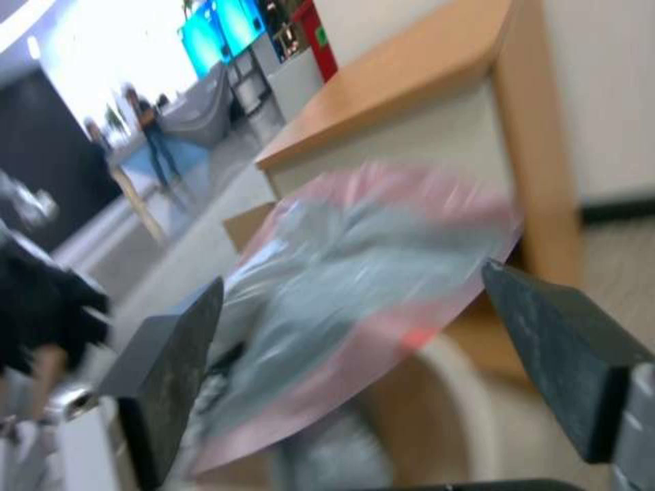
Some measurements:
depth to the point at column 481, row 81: 14 inches.
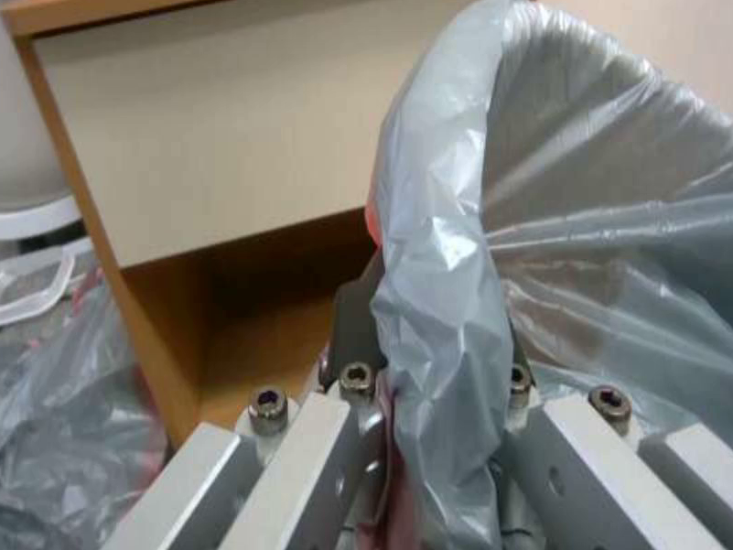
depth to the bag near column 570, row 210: 6 inches.
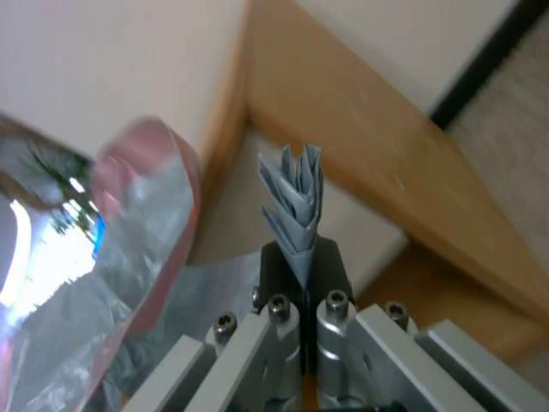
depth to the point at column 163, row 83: 21 inches.
